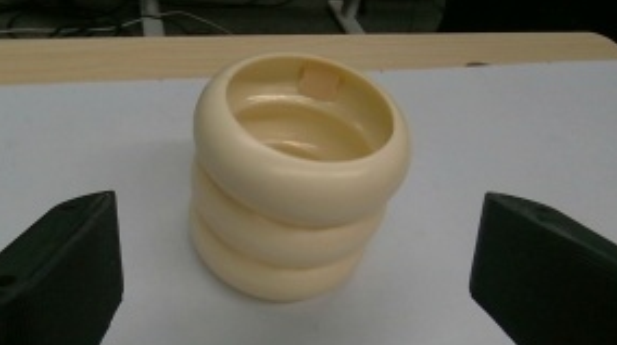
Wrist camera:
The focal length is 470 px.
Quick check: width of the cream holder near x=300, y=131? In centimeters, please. Just about 9.8 centimeters.
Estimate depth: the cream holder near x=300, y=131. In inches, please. Roughly 10.6 inches from the viewpoint.
